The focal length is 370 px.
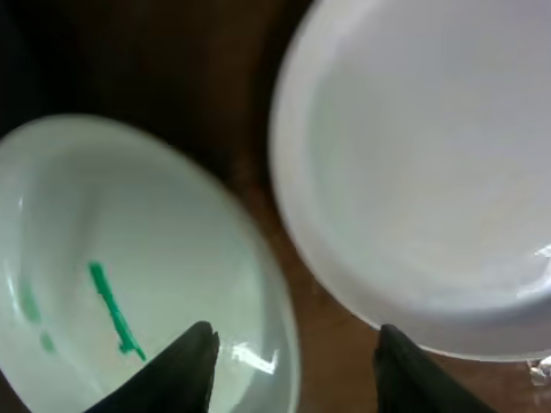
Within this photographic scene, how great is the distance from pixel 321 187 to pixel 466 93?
0.254ft

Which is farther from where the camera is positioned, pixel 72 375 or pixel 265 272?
pixel 72 375

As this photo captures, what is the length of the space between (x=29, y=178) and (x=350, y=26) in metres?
0.17

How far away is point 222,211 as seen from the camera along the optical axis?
182mm

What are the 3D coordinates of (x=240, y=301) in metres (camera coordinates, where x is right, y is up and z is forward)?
(-0.018, -0.049, 0.193)

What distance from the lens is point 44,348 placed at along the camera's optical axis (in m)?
0.23

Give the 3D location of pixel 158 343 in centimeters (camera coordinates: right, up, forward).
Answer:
(-6.5, -7.7, 21.1)

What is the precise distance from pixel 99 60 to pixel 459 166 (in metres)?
0.19

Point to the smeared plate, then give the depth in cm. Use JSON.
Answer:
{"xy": [101, 264], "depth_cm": 20.9}

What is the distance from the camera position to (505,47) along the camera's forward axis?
0.509 feet

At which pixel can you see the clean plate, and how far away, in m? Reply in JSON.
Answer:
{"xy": [468, 172], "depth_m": 0.167}

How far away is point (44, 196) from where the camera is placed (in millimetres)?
198

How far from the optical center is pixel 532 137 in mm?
159

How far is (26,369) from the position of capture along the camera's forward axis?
9.05 inches

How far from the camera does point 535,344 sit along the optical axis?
0.17m

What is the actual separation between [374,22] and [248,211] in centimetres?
10.7

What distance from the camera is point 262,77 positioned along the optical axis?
181mm
